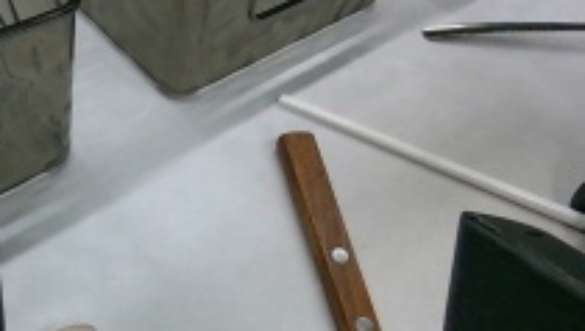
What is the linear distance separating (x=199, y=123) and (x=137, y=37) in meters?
0.047

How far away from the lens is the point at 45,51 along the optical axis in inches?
6.95

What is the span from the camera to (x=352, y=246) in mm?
244

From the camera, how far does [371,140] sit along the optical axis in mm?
285

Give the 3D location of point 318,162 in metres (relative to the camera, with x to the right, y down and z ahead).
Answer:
(0.010, -0.001, 0.254)

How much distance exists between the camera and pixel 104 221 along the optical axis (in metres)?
0.218

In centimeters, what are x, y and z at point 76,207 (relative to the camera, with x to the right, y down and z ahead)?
(-8.1, 1.5, 21.7)

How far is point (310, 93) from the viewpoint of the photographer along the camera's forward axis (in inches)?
11.59

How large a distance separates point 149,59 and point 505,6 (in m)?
0.228

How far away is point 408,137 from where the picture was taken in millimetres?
293

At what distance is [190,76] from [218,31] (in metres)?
0.023

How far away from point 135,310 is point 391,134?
0.485 feet

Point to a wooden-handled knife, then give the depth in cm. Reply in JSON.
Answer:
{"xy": [327, 237], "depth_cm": 23.1}

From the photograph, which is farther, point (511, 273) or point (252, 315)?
point (252, 315)

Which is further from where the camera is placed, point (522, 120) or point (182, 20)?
point (522, 120)

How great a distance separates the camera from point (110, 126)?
0.808 feet

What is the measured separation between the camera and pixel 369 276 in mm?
237

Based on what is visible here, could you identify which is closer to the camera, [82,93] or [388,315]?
[388,315]
